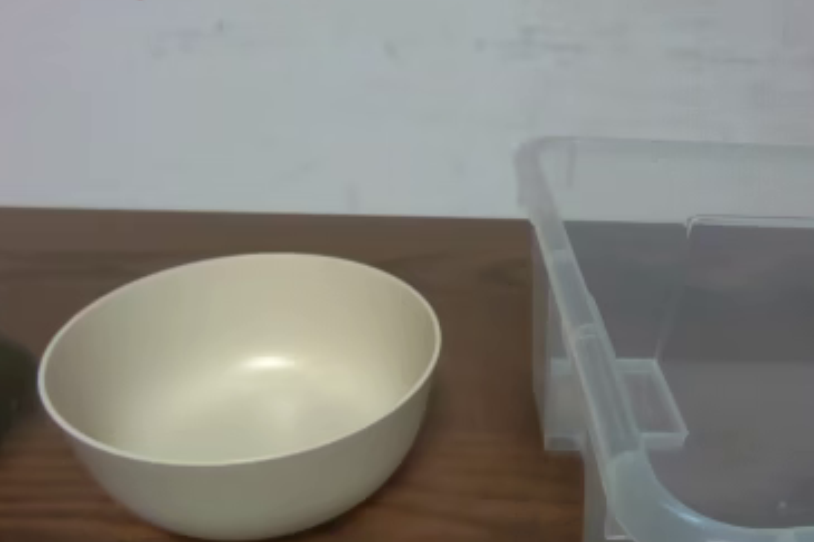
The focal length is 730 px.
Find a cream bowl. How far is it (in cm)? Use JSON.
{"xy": [241, 393], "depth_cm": 36.9}
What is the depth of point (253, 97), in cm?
54.4
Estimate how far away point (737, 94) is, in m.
0.560
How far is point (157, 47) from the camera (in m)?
0.524
